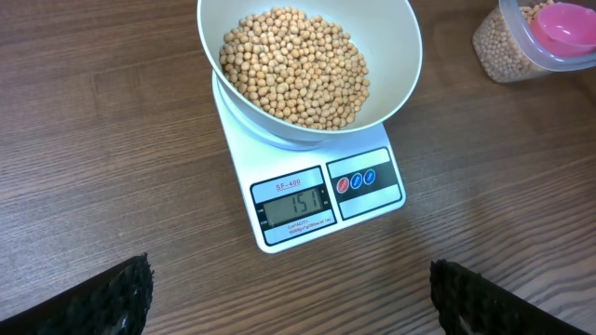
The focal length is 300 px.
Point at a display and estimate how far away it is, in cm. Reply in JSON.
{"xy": [291, 207], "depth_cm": 26.6}
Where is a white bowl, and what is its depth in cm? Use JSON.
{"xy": [379, 22], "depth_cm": 26.4}
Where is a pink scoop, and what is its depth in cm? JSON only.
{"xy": [563, 26], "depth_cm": 35.9}
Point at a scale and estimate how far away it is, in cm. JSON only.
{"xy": [318, 187], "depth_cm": 27.4}
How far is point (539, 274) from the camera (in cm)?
32.7
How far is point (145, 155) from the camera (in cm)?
26.5
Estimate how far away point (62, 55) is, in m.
0.270
